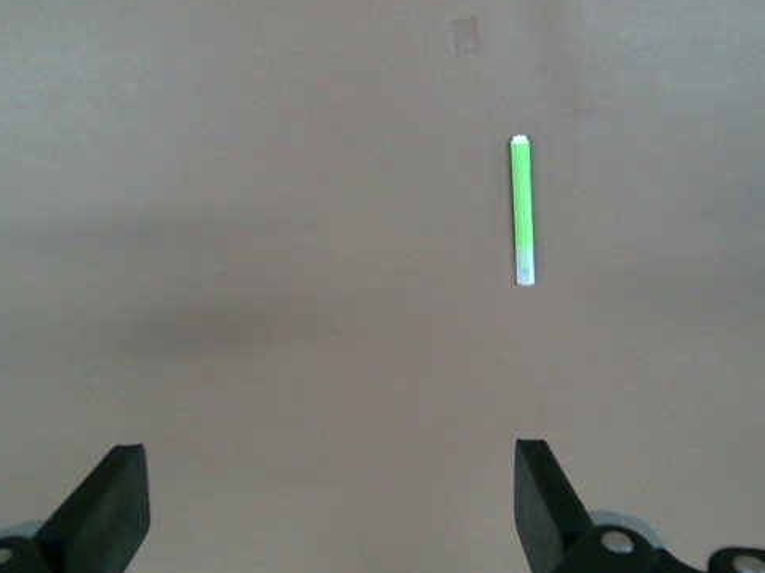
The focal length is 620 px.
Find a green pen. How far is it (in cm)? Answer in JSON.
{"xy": [519, 143], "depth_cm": 53.6}
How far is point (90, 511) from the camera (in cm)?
12.0
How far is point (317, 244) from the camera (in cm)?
56.6
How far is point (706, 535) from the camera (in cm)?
59.8
